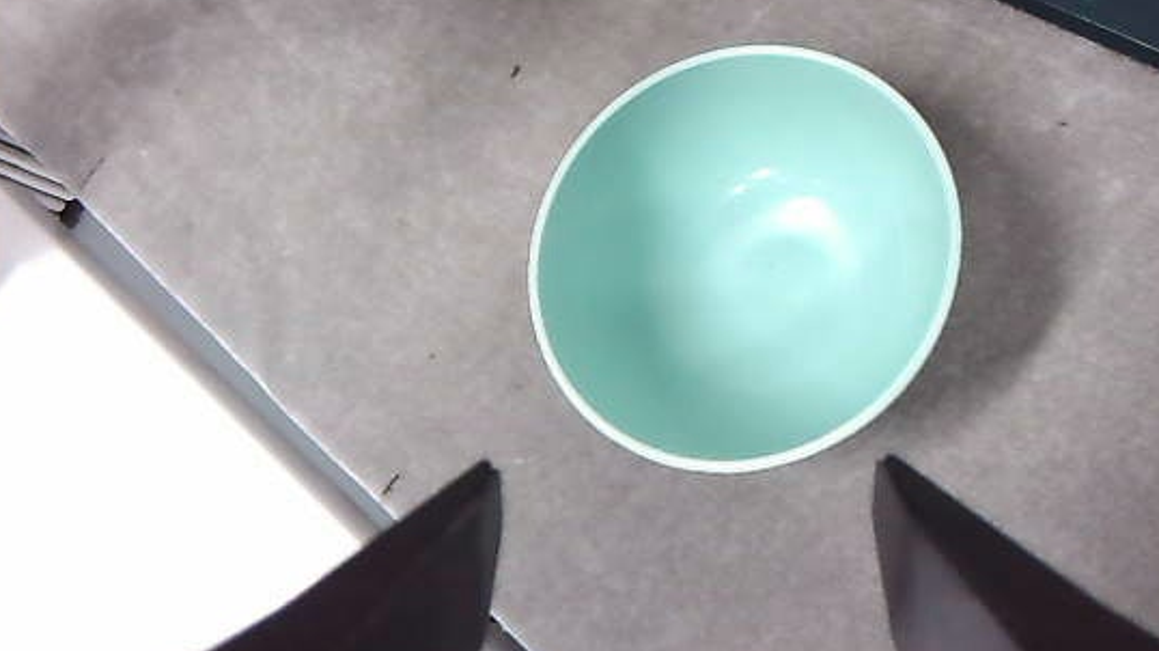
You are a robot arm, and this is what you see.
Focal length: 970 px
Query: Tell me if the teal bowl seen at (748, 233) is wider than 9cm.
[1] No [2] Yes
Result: 2
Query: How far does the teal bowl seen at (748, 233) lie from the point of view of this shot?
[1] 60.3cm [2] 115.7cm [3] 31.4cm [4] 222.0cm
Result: 3
